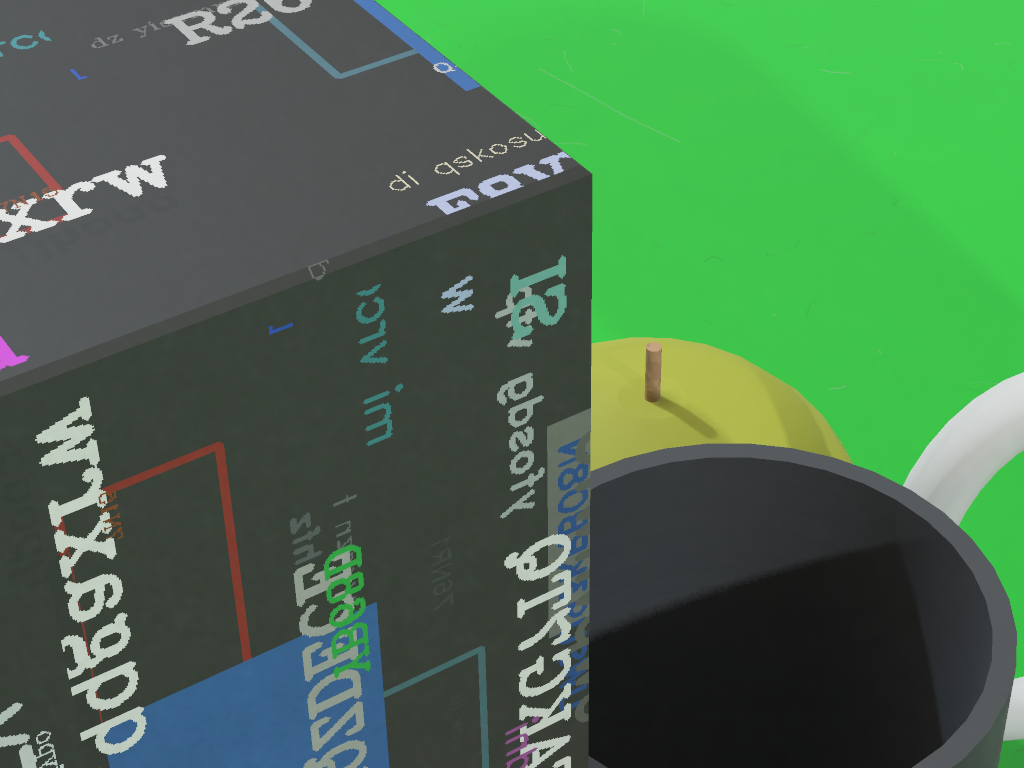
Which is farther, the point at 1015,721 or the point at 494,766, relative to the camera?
the point at 1015,721

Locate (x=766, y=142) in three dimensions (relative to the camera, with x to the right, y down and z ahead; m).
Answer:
(0.063, -0.059, 0.537)

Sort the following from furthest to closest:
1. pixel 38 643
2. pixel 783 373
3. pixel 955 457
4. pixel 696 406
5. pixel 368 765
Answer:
pixel 783 373 → pixel 696 406 → pixel 955 457 → pixel 368 765 → pixel 38 643

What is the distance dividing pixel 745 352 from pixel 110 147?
289 mm

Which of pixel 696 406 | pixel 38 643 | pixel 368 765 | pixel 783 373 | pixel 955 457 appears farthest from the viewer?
pixel 783 373

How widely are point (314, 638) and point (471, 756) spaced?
0.031m

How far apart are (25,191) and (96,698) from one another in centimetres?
4.5

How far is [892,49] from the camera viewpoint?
0.571 meters

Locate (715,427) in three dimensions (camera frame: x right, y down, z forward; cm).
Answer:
(3.2, 0.7, 34.4)

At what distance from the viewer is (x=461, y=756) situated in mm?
227

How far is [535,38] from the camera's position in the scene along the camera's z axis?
0.579 metres

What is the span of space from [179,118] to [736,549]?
0.137 meters

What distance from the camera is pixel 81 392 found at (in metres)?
0.173

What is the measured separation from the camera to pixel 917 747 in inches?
12.28

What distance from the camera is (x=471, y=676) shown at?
8.68 inches

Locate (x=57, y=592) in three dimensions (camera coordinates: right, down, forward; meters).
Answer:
(-0.038, 0.017, 0.183)

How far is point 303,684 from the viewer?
0.207m

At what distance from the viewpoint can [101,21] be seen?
0.213m

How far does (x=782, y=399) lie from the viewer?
35.6cm

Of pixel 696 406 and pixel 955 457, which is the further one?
pixel 696 406

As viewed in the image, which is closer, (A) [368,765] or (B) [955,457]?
(A) [368,765]

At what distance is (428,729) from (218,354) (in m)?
0.058

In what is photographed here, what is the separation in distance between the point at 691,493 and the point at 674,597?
0.78 inches
